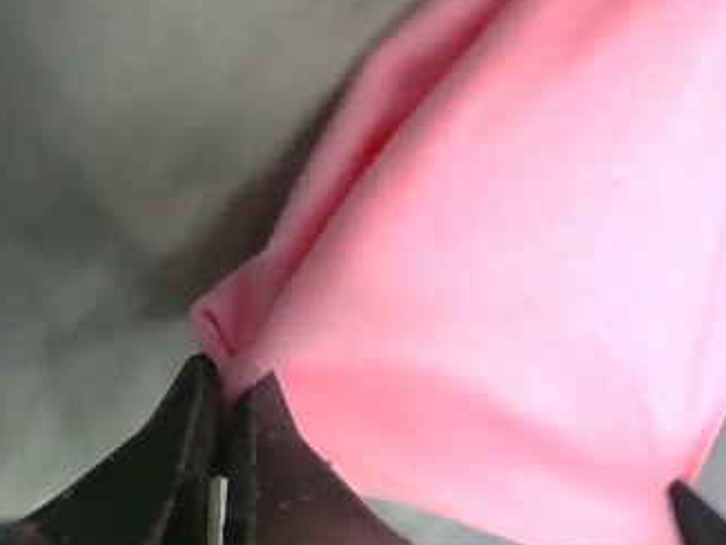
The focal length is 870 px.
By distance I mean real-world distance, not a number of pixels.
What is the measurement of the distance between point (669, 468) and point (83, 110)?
0.906 ft

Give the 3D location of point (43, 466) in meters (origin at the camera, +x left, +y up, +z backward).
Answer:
(0.065, -0.039, -0.170)

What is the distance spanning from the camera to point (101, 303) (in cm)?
14.8

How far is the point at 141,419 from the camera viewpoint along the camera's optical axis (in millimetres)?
179

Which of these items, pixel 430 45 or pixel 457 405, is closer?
pixel 430 45

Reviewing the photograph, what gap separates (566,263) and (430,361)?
0.042 metres

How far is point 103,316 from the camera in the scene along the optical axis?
0.151 m

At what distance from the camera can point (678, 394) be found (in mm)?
304

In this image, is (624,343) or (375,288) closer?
(375,288)

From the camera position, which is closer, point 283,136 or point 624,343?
point 283,136

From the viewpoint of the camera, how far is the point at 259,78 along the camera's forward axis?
0.135 m

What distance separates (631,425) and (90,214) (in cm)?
21.4

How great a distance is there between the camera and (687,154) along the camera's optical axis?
22.2 centimetres

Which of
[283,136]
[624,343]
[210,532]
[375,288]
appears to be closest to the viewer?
[210,532]

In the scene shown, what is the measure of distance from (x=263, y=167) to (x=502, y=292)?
76 mm

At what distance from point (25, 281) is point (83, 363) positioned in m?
0.027

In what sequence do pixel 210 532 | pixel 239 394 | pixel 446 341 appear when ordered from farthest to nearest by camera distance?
pixel 446 341 > pixel 239 394 > pixel 210 532

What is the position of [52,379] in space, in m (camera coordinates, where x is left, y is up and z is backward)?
(0.057, -0.019, -0.154)

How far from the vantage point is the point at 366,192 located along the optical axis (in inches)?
6.25

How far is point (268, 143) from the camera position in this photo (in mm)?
146

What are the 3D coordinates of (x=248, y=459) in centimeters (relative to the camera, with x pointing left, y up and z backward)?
(1.3, -2.1, -9.7)

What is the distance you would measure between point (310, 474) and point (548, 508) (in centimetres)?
20.5

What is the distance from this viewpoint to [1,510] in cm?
17.2
